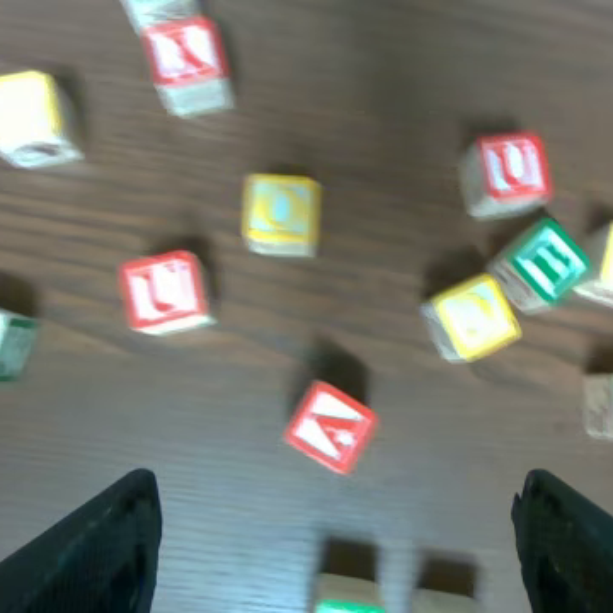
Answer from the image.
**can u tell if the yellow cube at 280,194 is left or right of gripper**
Going by the photo, left.

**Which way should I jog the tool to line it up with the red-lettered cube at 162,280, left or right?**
I'm going with left.

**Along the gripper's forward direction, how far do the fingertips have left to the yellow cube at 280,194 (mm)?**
Approx. 174 millimetres.

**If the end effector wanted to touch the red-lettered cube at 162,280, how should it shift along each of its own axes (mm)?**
It's 74 millimetres left, 23 millimetres down and 150 millimetres forward in the gripper's frame.

